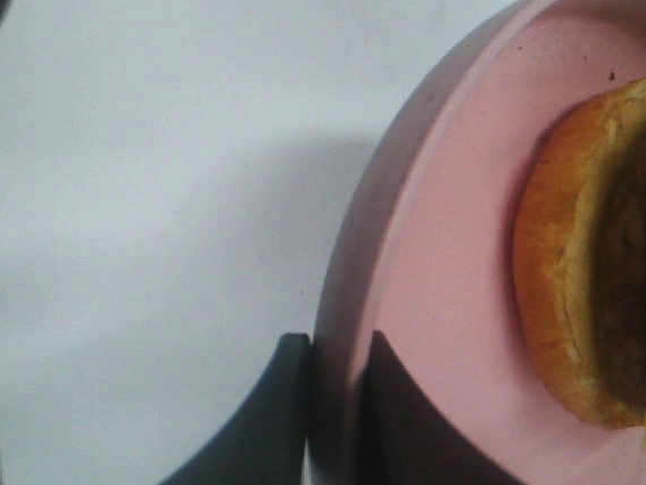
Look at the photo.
What's the length of the vector from pixel (584, 452) to the burger at (576, 281)? around 2.4 inches
Which of the burger at (576, 281) or pixel (51, 255) is the shorter distance from the camera? the burger at (576, 281)
Give me the direct distance from pixel (347, 268) to pixel (493, 179). around 2.6 inches
Compute the depth of pixel (114, 236) in camera coordinates. around 9.7 inches
From this vantage point, how far off is pixel (493, 179)? around 6.0 inches
Which of these two is further from the camera: pixel (584, 452), pixel (313, 292)? pixel (313, 292)
Pixel (168, 223) is less than 22 inches from camera, true? Yes or no? yes
